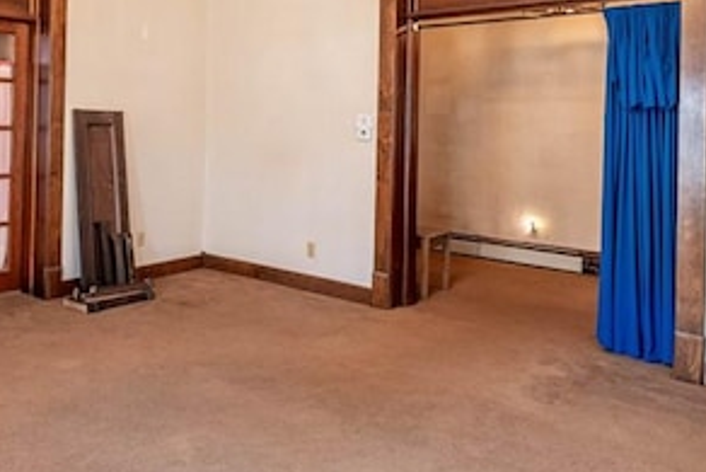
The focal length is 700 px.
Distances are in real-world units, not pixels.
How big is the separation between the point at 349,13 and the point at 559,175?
2962 millimetres

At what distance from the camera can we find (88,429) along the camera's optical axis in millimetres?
3053

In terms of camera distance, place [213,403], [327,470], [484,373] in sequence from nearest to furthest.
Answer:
[327,470]
[213,403]
[484,373]

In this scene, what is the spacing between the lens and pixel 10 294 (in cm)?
499

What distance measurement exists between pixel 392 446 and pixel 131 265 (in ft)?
9.28

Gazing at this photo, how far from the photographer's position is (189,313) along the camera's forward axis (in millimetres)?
4974

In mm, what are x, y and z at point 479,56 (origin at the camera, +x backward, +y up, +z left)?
(-7565, 1880, -1260)

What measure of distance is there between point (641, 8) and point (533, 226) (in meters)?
3.10

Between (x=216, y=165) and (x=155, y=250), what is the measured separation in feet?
3.14

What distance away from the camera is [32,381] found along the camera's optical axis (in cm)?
351

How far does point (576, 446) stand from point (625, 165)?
2077 millimetres

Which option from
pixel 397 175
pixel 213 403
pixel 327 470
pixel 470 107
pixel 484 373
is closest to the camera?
pixel 327 470

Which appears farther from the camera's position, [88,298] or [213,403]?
[88,298]

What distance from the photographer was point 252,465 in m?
2.94

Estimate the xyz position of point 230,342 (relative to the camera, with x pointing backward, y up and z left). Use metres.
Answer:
(-4.43, -0.65, 0.78)

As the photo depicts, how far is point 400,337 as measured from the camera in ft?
15.8

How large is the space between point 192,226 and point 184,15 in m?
1.90

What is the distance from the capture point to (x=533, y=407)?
3.86m

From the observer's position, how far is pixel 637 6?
4727 mm

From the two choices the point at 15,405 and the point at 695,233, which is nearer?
the point at 15,405

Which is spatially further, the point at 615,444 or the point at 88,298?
the point at 88,298

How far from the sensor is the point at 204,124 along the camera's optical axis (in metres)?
6.26

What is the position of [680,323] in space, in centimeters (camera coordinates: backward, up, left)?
(-445, -42, -170)
